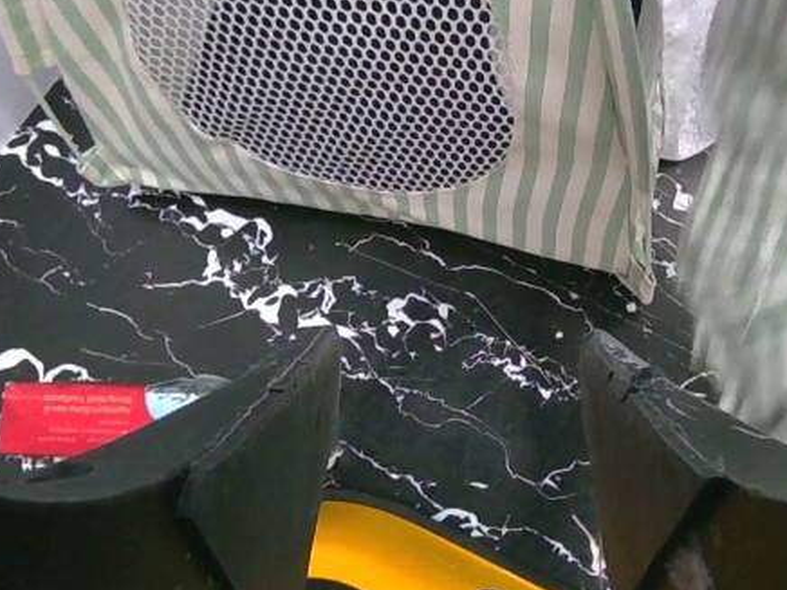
Query: How far ahead of the fingertips is the red packet at (73,417), measured along the gripper's pointing direction? In metres, please. Number only.
Result: 0.100
Query: Should the jaws be shifted right to match up with the red packet at (73,417)? Write 1 for yes and 0 for no.
Result: 0
